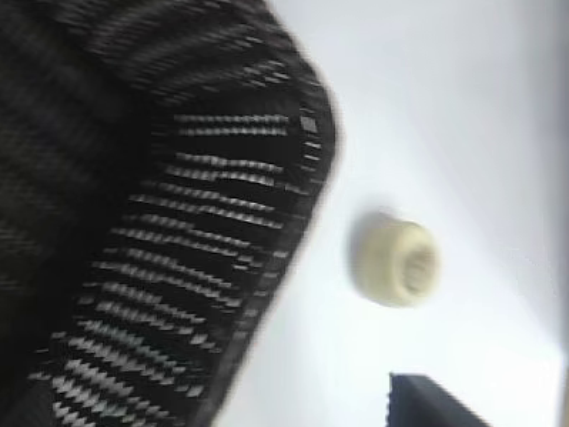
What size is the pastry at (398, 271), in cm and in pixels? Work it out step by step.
Actual size ~ 6.2 cm
Opposite edges: (398, 220), (398, 306)
Size in the image = 306 - 220 = 86 px
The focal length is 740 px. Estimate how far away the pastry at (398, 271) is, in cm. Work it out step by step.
Depth = focal length * actual size / size in the image = 740 * 6.2 / 86 = 53.3 cm
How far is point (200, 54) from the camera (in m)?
0.35
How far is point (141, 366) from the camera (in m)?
0.34
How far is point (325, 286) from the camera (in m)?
0.52
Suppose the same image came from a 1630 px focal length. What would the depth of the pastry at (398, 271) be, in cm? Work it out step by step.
Depth = focal length * actual size / size in the image = 1630 * 6.2 / 86 = 117.5 cm
